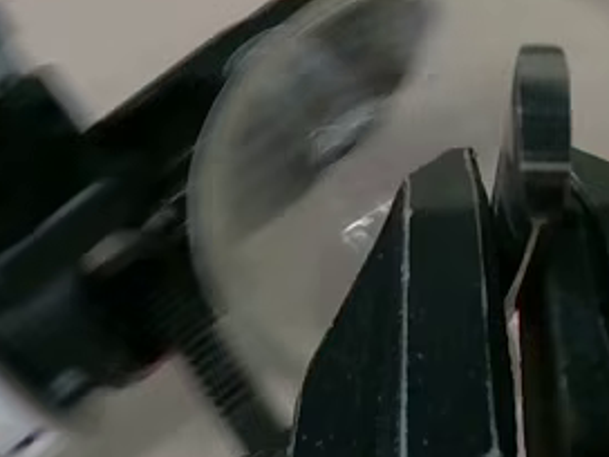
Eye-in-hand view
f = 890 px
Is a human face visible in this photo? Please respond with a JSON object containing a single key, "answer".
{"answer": "no"}
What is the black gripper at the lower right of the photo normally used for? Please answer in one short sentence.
It is normally used for grasping and holding objects.
Is the spot at pixel x=321, y=413 further away from the camera than the spot at pixel x=142, y=357?
no
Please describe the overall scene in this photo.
A round, translucent object with shiny reflections lies against a pale surface. Dark, scuffed gripper parts occupy the lower right, while blurred black equipment, including a ribbed section, appears on the left. Much of the image is softened by blur.
